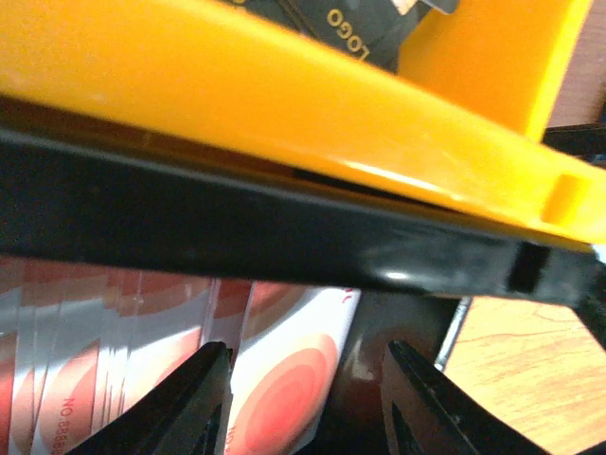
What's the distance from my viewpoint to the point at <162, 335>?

roughly 109 mm

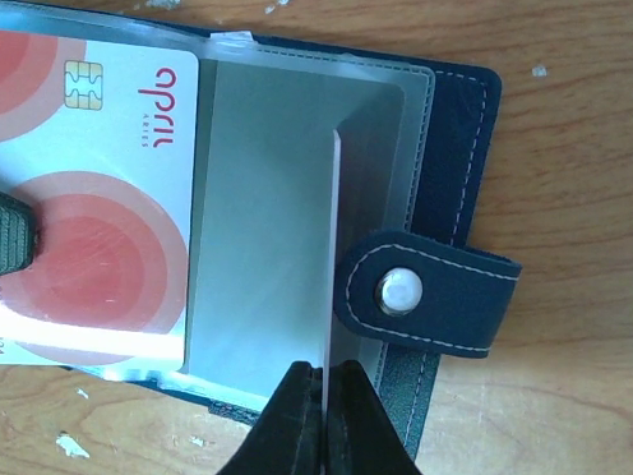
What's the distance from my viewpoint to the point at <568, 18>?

roughly 108 mm

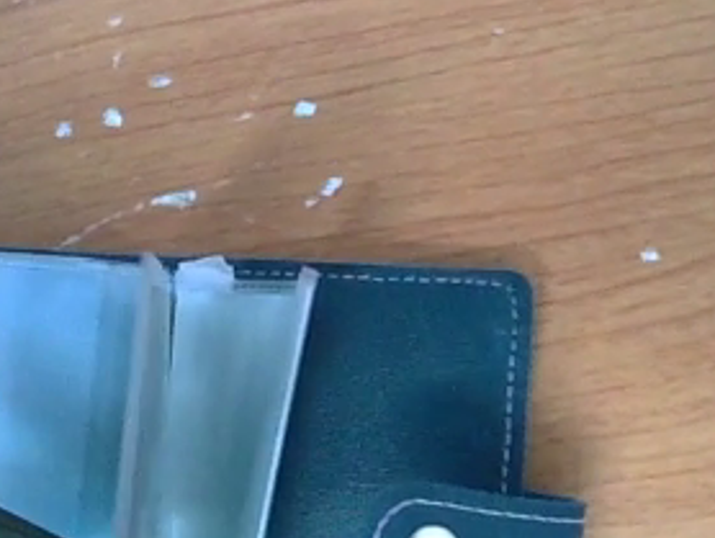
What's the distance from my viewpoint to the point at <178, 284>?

roughly 206 mm

